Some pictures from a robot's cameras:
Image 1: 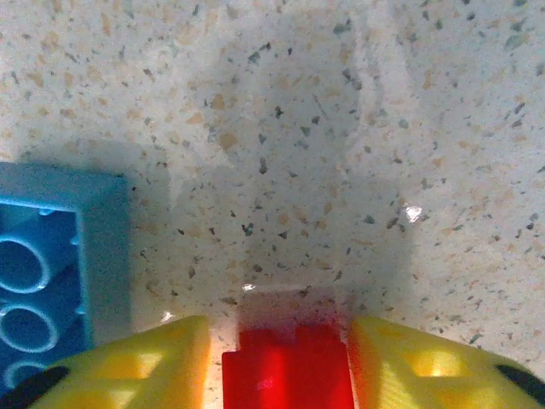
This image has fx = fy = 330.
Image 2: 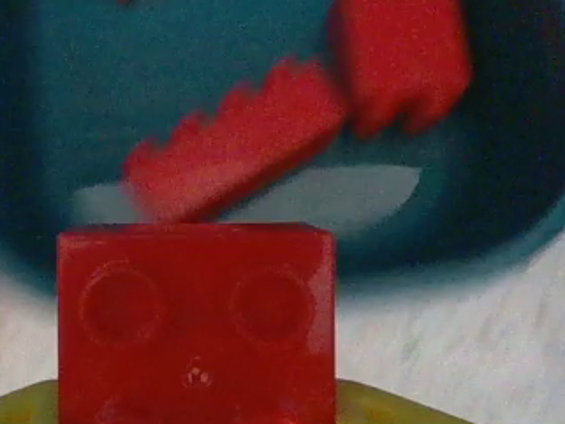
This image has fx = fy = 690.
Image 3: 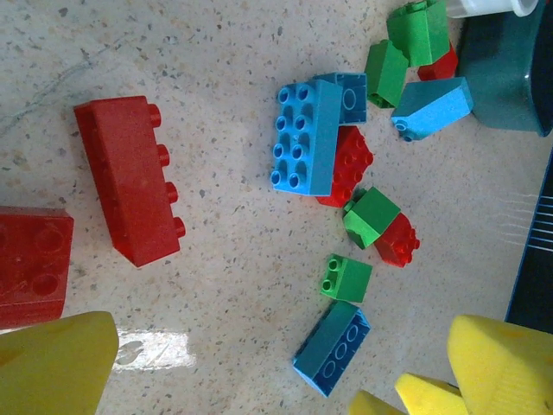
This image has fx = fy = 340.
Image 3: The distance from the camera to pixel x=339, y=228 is twenty-six centimetres.
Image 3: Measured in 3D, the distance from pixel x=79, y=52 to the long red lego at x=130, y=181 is six centimetres.
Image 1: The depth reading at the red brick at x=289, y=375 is eight centimetres.
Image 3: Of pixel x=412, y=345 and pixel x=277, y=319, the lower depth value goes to pixel x=277, y=319.
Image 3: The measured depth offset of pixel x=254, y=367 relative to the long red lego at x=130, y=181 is ten centimetres.
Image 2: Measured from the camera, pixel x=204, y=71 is twenty-three centimetres away.
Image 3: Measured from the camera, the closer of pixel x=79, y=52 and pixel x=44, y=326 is pixel x=44, y=326.
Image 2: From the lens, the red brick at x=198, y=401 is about seven centimetres away.
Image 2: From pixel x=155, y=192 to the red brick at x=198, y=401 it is twelve centimetres.
